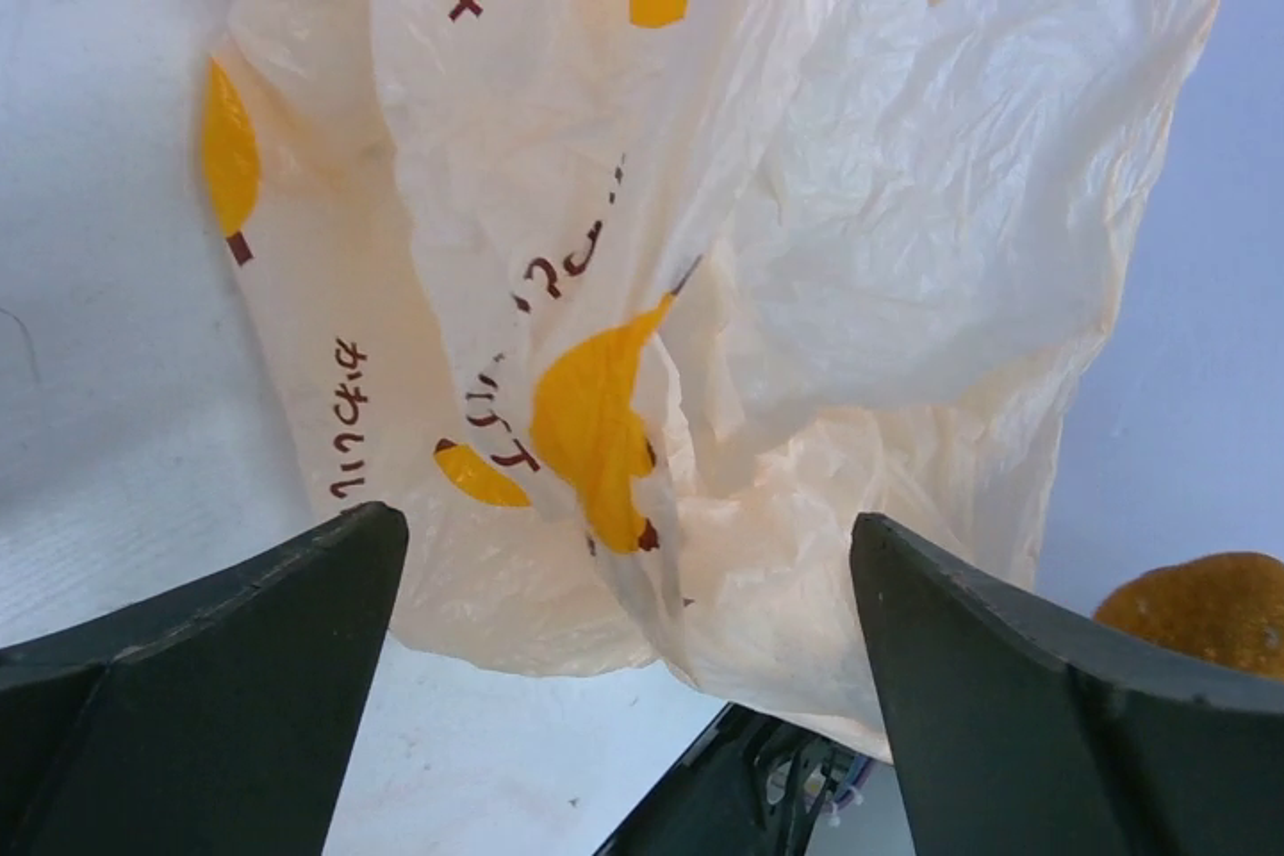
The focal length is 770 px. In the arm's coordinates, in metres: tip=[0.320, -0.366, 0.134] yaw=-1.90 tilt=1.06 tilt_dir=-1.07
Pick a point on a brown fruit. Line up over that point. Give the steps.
Brown fruit: at (1224, 607)
Where the gripper would land: (623, 525)
Error right in the picture ≈ 0.113 m
Error up in the picture ≈ -0.028 m
Picture right, in the arm's axes = (cos(yaw), sin(yaw)) = (cos(-1.90), sin(-1.90)) = (-0.323, -0.946)
Picture up, in the arm's axes = (-sin(yaw), cos(yaw)) = (0.946, -0.323)
Move = error right * picture right + error up * picture up = 0.113 * (-0.323, -0.946) + (-0.028) * (0.946, -0.323) = (-0.063, -0.098) m
Goal = tip + move = (0.320, -0.366) + (-0.063, -0.098) = (0.257, -0.464) m
Distance to move = sqrt((-0.063)^2 + (-0.098)^2) = 0.117 m
Lined up already (within 0.02 m)? 0.117 >= 0.02, so no
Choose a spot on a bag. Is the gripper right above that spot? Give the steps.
Bag: at (678, 254)
Where the gripper would land: (623, 525)
Error right in the picture ≈ 0.000 m
Error up in the picture ≈ 0.051 m
Picture right, in the arm's axes = (cos(yaw), sin(yaw)) = (cos(-1.90), sin(-1.90)) = (-0.323, -0.946)
Picture up, in the arm's axes = (-sin(yaw), cos(yaw)) = (0.946, -0.323)
Move = error right * picture right + error up * picture up = 0.000 * (-0.323, -0.946) + 0.051 * (0.946, -0.323) = (0.048, -0.016) m
Goal = tip + move = (0.320, -0.366) + (0.048, -0.016) = (0.368, -0.382) m
Distance to move = sqrt(0.048^2 + (-0.016)^2) = 0.051 m
Lined up (within 0.02 m)? 0.051 >= 0.02, so no
